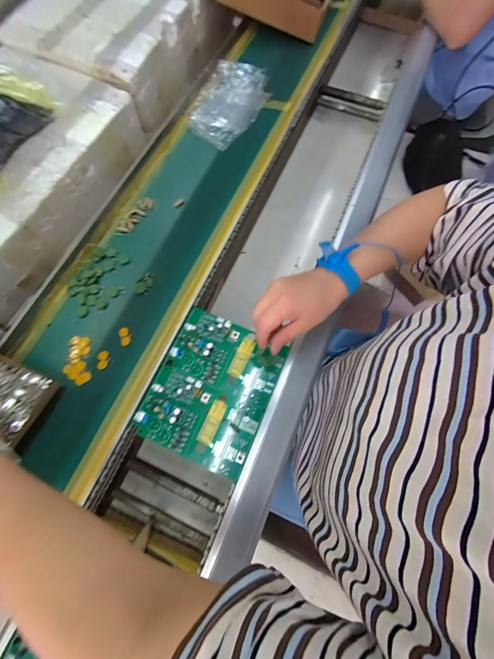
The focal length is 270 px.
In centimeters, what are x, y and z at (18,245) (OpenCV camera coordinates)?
(-33.9, -12.5, 40.1)

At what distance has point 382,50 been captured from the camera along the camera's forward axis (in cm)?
79.3

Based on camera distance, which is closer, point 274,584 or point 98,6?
point 274,584

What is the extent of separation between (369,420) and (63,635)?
274mm

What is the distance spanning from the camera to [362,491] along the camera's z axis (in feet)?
0.721

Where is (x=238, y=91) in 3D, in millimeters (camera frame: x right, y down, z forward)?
(-18, -474, 538)

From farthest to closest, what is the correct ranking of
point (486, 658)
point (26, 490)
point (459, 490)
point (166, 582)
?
point (26, 490), point (166, 582), point (459, 490), point (486, 658)

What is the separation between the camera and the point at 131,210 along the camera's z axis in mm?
465

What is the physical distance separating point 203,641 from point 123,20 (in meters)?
0.862

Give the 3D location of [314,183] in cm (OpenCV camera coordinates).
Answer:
(14.5, -31.2, 57.5)

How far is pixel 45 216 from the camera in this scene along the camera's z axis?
0.419 m

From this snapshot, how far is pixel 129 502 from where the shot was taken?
0.395 m

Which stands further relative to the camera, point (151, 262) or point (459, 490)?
point (151, 262)

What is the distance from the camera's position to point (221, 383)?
1.257 feet

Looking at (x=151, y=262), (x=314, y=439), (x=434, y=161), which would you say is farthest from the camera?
(x=434, y=161)

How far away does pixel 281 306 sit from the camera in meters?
0.291

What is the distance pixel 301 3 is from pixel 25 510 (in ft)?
2.936

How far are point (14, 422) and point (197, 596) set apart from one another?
29.4 centimetres

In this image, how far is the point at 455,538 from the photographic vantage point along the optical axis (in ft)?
0.528

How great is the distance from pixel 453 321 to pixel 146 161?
0.549 meters

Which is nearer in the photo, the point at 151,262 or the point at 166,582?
the point at 166,582

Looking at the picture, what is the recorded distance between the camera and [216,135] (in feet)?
1.673

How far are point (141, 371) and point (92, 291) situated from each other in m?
0.154
